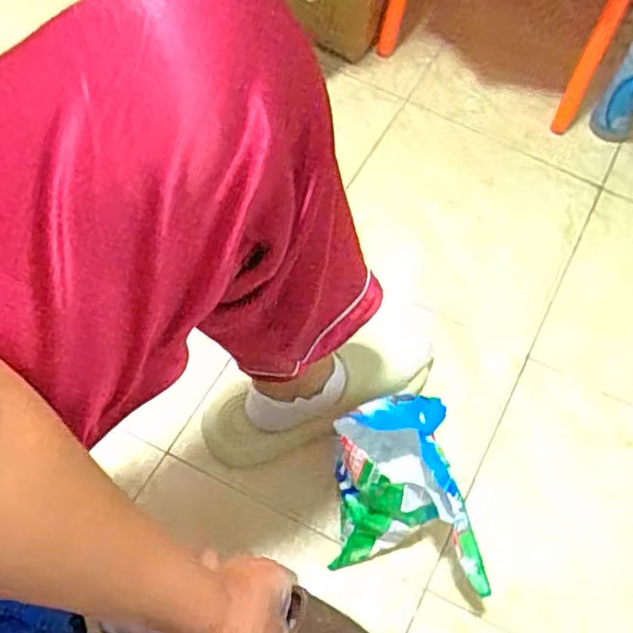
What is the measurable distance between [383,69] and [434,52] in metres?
0.083

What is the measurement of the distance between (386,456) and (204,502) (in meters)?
0.203

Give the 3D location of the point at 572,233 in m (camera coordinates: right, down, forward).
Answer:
(0.355, -0.114, 0.903)

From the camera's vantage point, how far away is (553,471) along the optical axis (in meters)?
0.733

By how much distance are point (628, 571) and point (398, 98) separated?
0.744 m

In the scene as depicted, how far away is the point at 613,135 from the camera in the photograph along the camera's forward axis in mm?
953

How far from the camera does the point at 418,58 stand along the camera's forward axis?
3.462 feet

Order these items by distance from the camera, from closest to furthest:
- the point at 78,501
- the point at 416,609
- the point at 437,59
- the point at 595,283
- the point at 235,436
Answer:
the point at 78,501
the point at 416,609
the point at 235,436
the point at 595,283
the point at 437,59

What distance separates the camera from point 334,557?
2.200 feet

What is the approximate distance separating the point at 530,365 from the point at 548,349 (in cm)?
3.4

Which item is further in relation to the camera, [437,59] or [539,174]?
[437,59]

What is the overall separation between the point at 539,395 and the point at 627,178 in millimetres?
374

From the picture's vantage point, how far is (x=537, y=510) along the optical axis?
0.712m

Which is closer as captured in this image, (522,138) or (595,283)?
(595,283)

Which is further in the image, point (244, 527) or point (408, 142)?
point (408, 142)

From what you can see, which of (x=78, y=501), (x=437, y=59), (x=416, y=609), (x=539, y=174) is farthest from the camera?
(x=437, y=59)

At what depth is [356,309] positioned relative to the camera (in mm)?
562

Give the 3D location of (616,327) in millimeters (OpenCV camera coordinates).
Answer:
(385, 14, 823)

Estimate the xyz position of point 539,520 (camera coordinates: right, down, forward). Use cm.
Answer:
(25.1, 23.0, 70.6)

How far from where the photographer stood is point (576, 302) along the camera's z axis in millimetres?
843

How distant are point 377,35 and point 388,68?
0.685ft

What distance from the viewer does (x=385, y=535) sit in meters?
0.647

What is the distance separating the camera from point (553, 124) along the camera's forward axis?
3.186 feet
